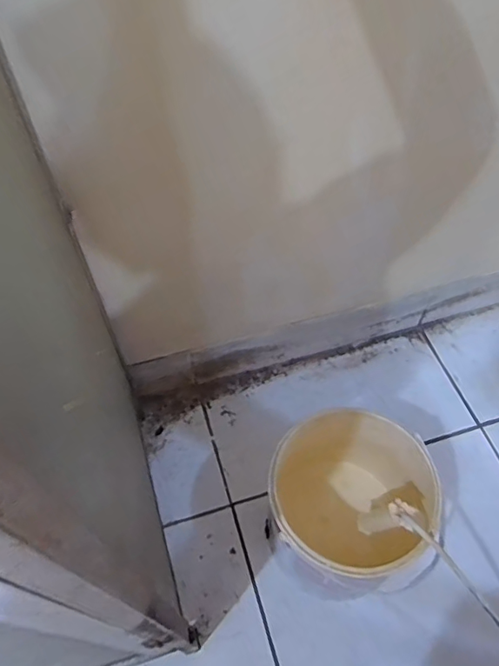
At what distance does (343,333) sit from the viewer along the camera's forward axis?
85.8 centimetres

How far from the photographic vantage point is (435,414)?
0.810 metres

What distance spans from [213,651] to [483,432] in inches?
19.65

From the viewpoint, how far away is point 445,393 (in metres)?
0.833

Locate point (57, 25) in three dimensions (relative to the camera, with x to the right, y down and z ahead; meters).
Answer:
(-0.134, -0.215, 0.357)

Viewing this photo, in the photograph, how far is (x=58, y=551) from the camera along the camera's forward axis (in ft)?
0.565

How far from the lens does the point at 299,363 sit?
2.862 ft

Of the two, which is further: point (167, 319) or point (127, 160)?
point (167, 319)

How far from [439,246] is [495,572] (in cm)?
44.9

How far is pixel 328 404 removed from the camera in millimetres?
817

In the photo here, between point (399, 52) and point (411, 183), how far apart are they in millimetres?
177

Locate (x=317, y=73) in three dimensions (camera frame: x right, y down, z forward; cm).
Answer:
(6.1, -23.2, 45.5)

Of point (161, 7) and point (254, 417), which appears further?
point (254, 417)

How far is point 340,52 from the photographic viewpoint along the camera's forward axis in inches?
17.45

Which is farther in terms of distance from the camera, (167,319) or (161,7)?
(167,319)

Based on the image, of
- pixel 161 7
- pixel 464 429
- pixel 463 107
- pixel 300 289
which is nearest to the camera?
pixel 161 7

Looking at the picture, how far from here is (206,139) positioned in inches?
18.61

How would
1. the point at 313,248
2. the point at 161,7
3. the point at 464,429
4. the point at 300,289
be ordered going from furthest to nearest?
the point at 464,429 → the point at 300,289 → the point at 313,248 → the point at 161,7

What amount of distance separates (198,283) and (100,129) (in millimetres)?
236

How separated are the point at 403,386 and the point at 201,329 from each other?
0.360 meters

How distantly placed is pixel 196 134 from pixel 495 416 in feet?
2.090

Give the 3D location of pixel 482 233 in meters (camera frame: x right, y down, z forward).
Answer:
(0.345, -0.147, 0.753)

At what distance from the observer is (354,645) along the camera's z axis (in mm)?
626
